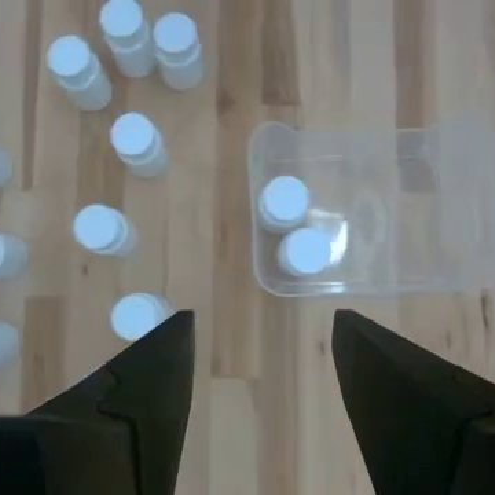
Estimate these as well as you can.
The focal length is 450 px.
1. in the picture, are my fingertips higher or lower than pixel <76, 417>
Higher
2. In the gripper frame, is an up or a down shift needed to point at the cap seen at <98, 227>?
Down
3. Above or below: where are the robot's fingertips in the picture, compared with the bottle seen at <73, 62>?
Below
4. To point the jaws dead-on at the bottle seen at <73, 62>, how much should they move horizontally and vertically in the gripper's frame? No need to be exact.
0.13 m left / 0.07 m up
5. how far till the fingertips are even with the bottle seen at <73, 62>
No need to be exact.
0.30 m
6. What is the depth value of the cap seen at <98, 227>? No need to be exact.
0.36 m
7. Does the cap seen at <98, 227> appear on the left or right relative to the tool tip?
Left
